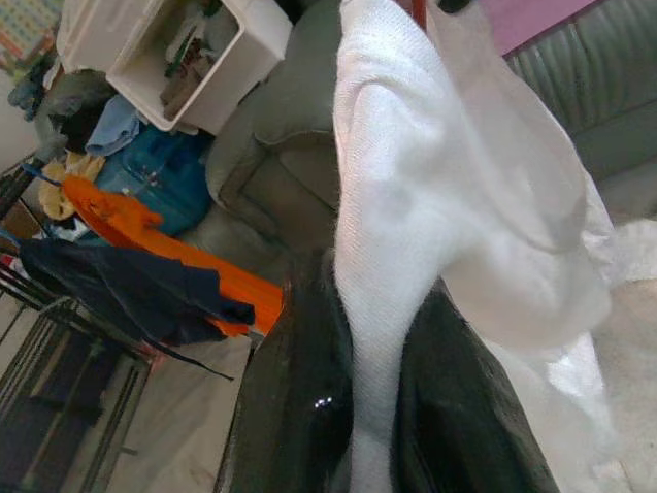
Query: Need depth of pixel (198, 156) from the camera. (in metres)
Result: 1.096 metres
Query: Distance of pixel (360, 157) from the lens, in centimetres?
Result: 7.0 centimetres
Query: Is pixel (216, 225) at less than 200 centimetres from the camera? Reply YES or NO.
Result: YES
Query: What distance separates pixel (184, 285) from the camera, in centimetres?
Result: 61.5 centimetres
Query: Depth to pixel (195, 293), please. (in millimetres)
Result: 626 millimetres
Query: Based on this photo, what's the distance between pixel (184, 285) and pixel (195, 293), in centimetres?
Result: 2.2 centimetres
